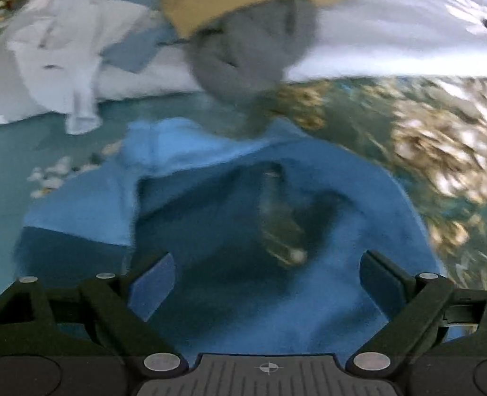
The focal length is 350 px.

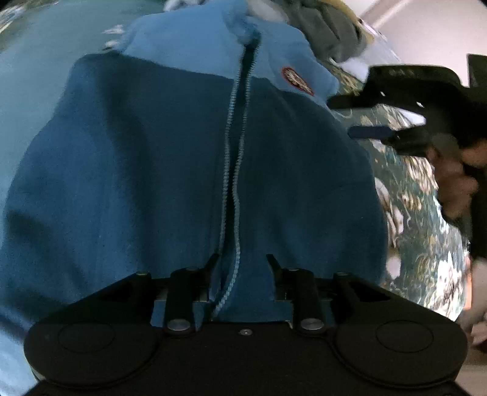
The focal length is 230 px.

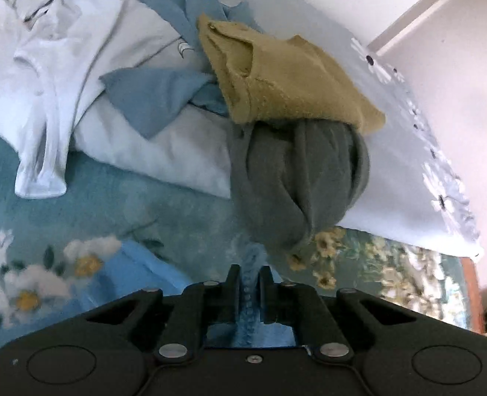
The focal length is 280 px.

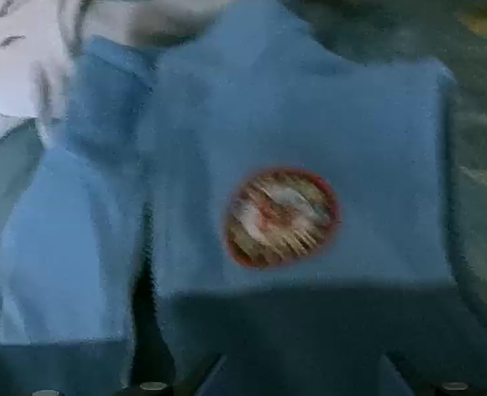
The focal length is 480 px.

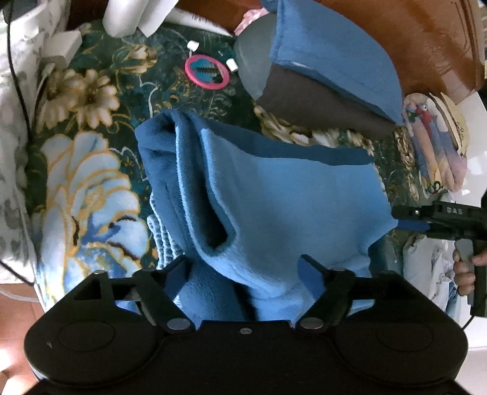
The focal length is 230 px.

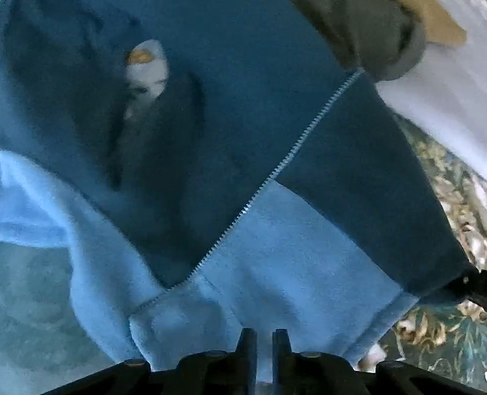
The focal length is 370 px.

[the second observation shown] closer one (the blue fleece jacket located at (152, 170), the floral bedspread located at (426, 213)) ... the blue fleece jacket
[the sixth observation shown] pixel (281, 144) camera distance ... 34.8 cm
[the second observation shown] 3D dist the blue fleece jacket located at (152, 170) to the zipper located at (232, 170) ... 6.9 cm
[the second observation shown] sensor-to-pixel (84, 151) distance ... 14.0 cm
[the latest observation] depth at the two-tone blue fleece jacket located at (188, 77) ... 38.4 cm
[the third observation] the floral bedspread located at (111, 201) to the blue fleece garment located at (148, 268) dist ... 9.0 cm
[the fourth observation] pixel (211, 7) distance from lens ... 35.3 cm
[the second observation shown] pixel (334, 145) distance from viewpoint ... 25.2 cm
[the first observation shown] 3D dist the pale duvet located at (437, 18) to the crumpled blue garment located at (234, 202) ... 61.2 cm
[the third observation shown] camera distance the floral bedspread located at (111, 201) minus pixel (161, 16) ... -9.1 cm
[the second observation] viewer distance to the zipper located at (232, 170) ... 19.8 cm
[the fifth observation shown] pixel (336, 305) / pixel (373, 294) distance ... 2.8 cm
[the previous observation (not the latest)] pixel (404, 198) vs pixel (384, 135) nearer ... pixel (384, 135)
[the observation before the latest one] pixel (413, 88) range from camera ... 62.2 cm
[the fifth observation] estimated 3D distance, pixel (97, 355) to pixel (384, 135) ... 66.3 cm
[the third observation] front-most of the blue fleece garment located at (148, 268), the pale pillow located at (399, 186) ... the blue fleece garment
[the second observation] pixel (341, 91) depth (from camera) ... 39.8 cm
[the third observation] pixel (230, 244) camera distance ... 32.7 cm
